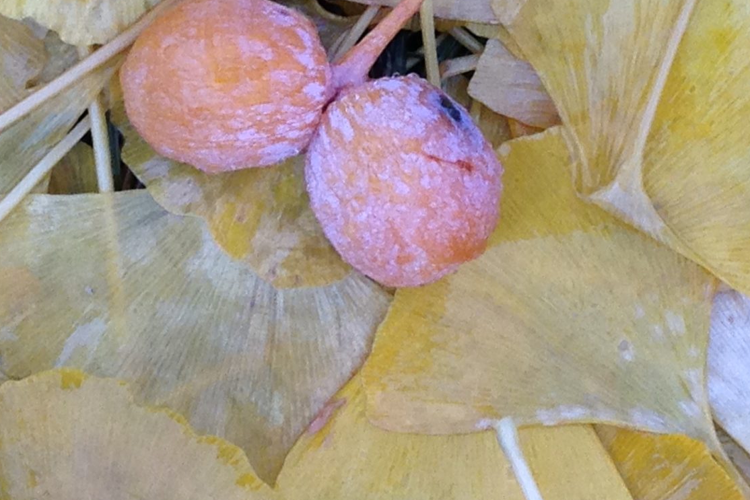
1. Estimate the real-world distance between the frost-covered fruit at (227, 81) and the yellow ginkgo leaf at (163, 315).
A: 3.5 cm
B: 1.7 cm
A
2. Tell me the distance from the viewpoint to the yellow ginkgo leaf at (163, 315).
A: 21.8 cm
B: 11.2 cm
A
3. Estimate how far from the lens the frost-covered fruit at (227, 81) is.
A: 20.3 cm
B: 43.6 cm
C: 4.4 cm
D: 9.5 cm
A
